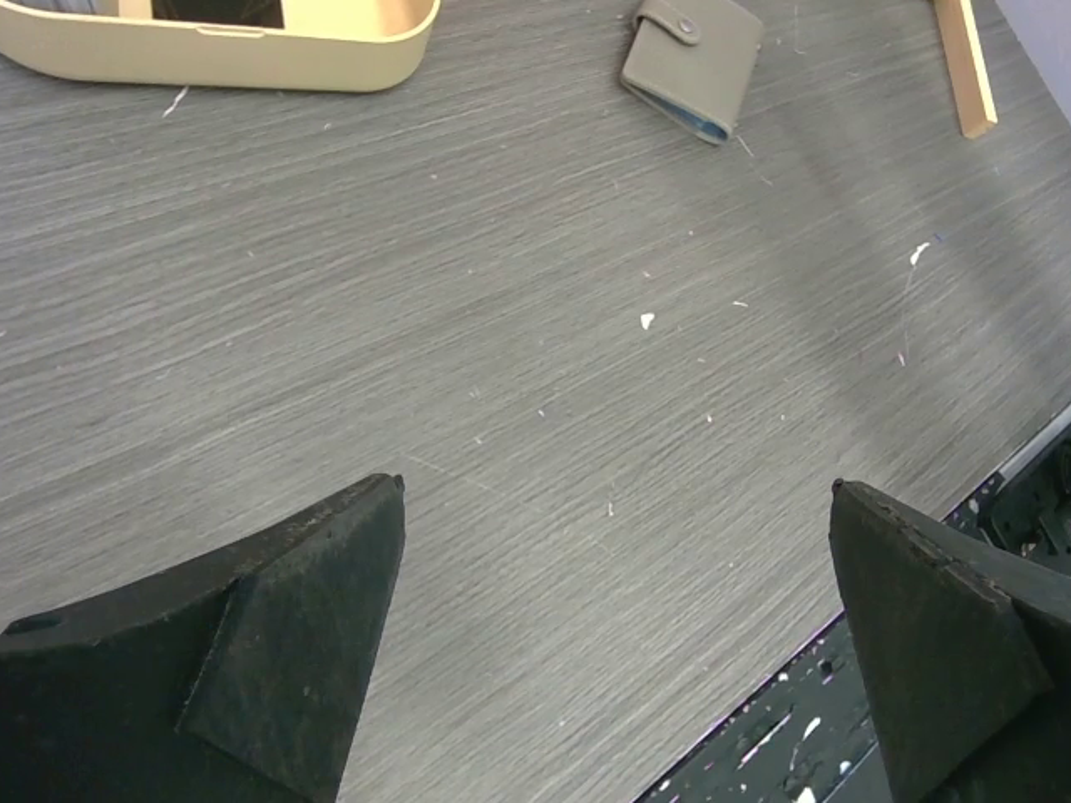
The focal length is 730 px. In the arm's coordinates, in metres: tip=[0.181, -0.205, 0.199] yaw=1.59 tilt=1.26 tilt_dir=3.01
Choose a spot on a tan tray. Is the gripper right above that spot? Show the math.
Tan tray: at (343, 46)
Where the gripper would land: (435, 586)
Error right in the image ~ -0.072 m
Error up in the image ~ 0.223 m
Image right, in the arm's axes = (cos(yaw), sin(yaw)) = (cos(1.59), sin(1.59)) = (-0.019, 1.000)
Image up, in the arm's axes = (-sin(yaw), cos(yaw)) = (-1.000, -0.019)
Move = error right * image right + error up * image up = -0.072 * (-0.019, 1.000) + 0.223 * (-1.000, -0.019) = (-0.222, -0.076) m
Goal = tip + move = (0.181, -0.205) + (-0.222, -0.076) = (-0.041, -0.281) m
Length of the move = sqrt((-0.222)**2 + (-0.076)**2) = 0.235 m
Lined up (within 0.02 m)? 0.235 >= 0.02, so no
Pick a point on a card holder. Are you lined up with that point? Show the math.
Card holder: at (688, 66)
Where the gripper would land: (435, 586)
Error right in the image ~ 0.115 m
Error up in the image ~ 0.309 m
Image right, in the arm's axes = (cos(yaw), sin(yaw)) = (cos(1.59), sin(1.59)) = (-0.019, 1.000)
Image up, in the arm's axes = (-sin(yaw), cos(yaw)) = (-1.000, -0.019)
Move = error right * image right + error up * image up = 0.115 * (-0.019, 1.000) + 0.309 * (-1.000, -0.019) = (-0.311, 0.109) m
Goal = tip + move = (0.181, -0.205) + (-0.311, 0.109) = (-0.130, -0.096) m
Length of the move = sqrt((-0.311)**2 + 0.109**2) = 0.330 m
Lined up (within 0.02 m)? 0.330 >= 0.02, so no
